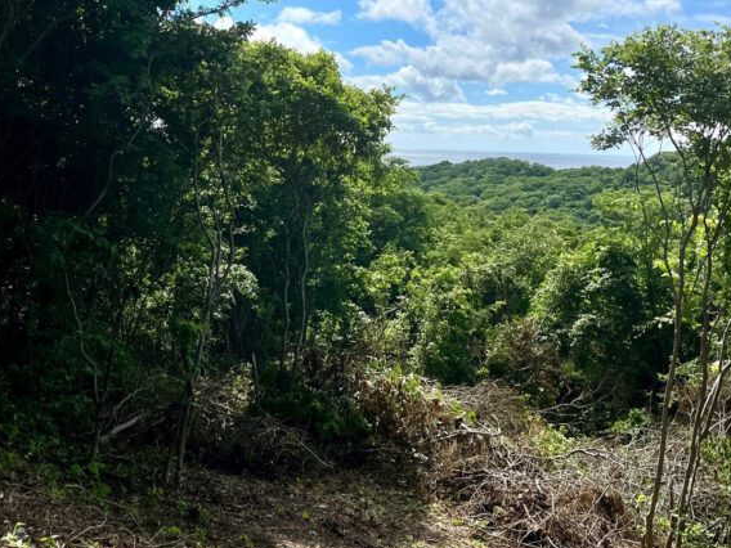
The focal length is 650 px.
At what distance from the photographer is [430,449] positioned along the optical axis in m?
9.39

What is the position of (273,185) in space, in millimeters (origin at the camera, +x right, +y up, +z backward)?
(-1534, 1474, -10836)

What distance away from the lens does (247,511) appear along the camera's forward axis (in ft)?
23.0

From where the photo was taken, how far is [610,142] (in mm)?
6407

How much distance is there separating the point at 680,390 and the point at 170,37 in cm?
877

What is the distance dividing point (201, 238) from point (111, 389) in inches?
82.3

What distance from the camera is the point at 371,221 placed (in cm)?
2449

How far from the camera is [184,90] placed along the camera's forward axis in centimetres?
707

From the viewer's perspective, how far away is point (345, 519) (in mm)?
7459

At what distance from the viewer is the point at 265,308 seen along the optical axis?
1238 centimetres

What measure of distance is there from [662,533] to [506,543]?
1.75m

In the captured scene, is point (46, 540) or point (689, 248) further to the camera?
point (689, 248)

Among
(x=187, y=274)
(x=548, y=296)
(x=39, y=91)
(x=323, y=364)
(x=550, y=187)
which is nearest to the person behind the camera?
(x=39, y=91)

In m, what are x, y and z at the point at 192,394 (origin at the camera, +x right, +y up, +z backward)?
(-1.85, -1.28, -6.97)

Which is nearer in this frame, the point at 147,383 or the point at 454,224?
the point at 147,383

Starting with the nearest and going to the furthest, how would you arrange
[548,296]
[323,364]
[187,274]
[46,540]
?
[46,540], [187,274], [323,364], [548,296]

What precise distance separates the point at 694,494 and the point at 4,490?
690cm

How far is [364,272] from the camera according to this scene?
13827mm

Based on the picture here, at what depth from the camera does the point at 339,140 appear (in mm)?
9985

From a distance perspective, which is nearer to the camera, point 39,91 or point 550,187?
point 39,91

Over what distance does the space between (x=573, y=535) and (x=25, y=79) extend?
7733 millimetres

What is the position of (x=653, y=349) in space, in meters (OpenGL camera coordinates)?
(6.23, -1.63, -13.83)

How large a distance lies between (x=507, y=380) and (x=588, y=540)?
627 cm
